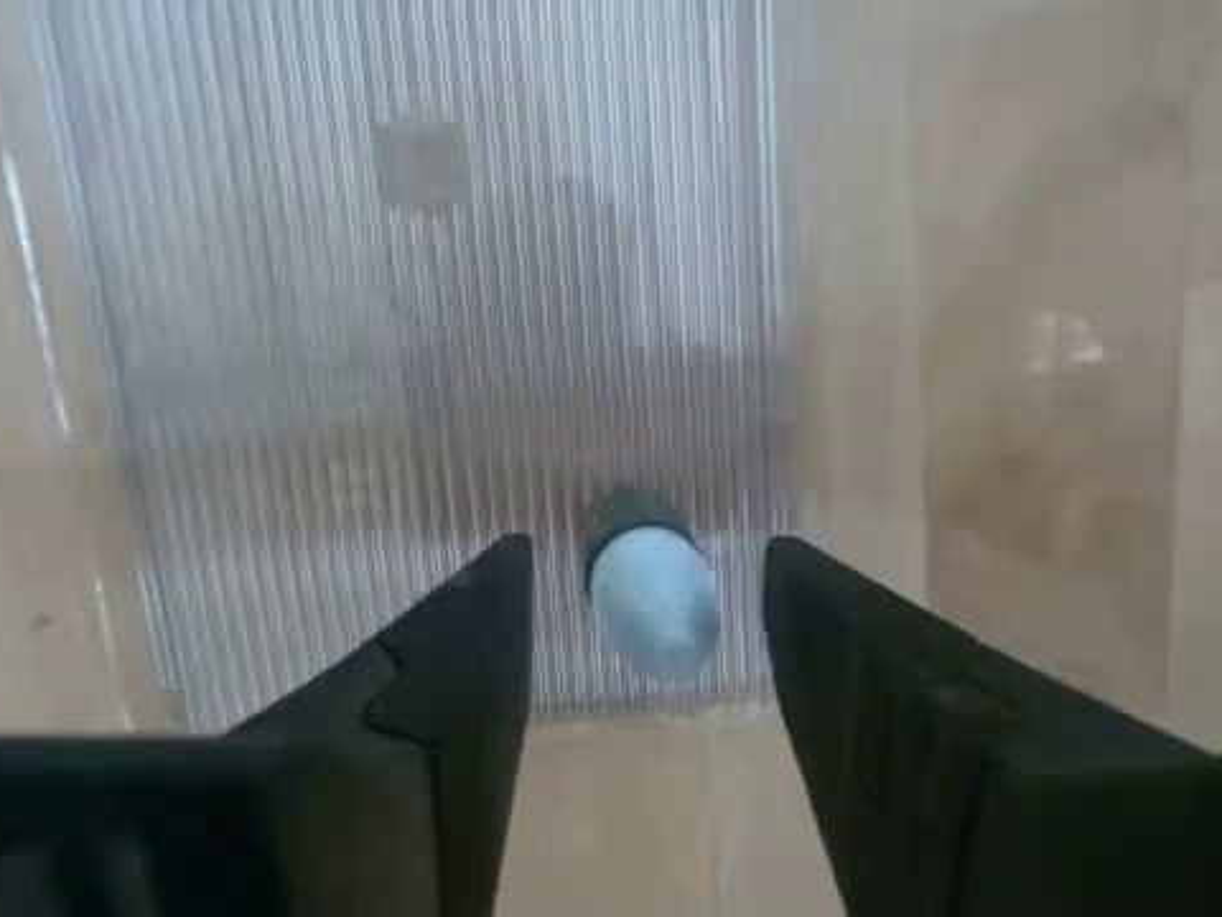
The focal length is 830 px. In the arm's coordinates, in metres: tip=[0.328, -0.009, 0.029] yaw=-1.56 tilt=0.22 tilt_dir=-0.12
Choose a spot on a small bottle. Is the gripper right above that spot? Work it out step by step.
Small bottle: pixel (650, 576)
Spot straight below the gripper: (652, 600)
Offset right in the picture: about -0.002 m
Offset up in the picture: about 0.008 m
Picture right, in the arm's axes = (cos(yaw), sin(yaw)) = (cos(-1.56), sin(-1.56)) = (0.011, -1.000)
Picture up, in the arm's axes = (-sin(yaw), cos(yaw)) = (1.000, 0.011)
Move = offset right * picture right + offset up * picture up = -0.002 * (0.011, -1.000) + 0.008 * (1.000, 0.011) = (0.008, 0.002) m
Target = tip + move = (0.328, -0.009) + (0.008, 0.002) = (0.336, -0.007) m
Distance to move = sqrt(0.008^2 + 0.002^2) = 0.008 m
Lined up (within 0.02 m)? 0.008 < 0.02, so yes
